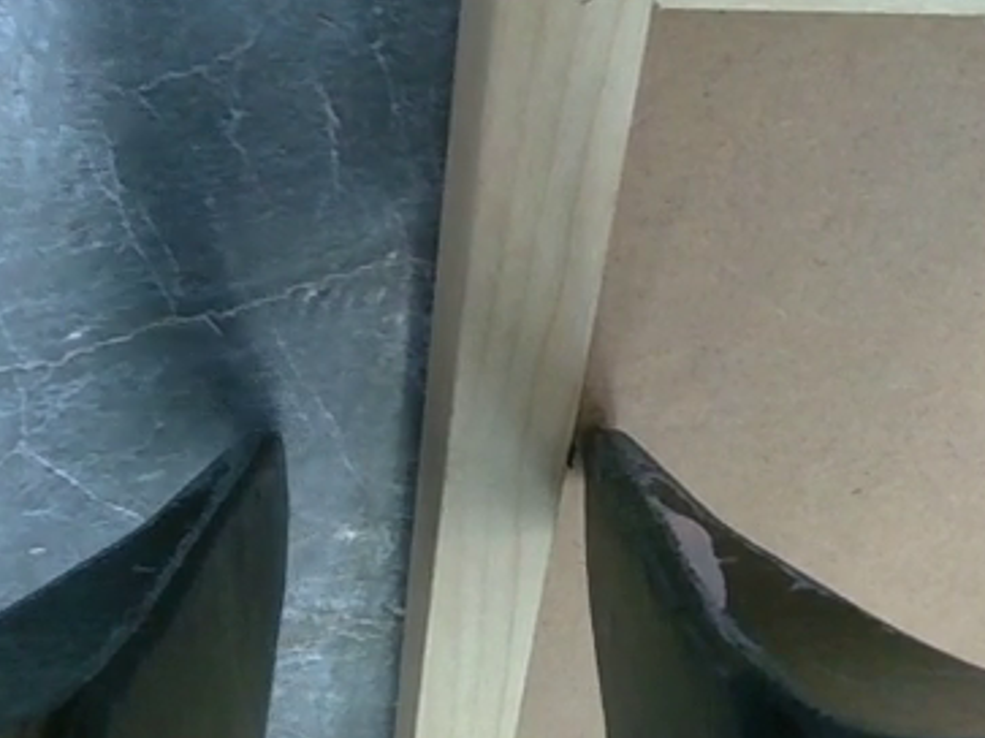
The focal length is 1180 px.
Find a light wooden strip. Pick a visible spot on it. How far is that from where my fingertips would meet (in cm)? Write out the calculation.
Where the fingertips would meet: pixel (432, 457), depth ≈ 14.9 cm
Light wooden strip: pixel (552, 33), depth ≈ 11.0 cm
Ahead = object depth - fingertip depth = 11.0 - 14.9 = -3.9 cm
Right of the fingertips ≈ 1.2 cm
Down from the fingertips ≈ -4.5 cm
Total distance = √(ahead² + right² + down²) = √((-3.9)² + 1.2² + (-4.5)²) = 6.1 cm
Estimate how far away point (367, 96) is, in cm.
12.6
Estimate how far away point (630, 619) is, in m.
0.11
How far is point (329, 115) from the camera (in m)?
0.13
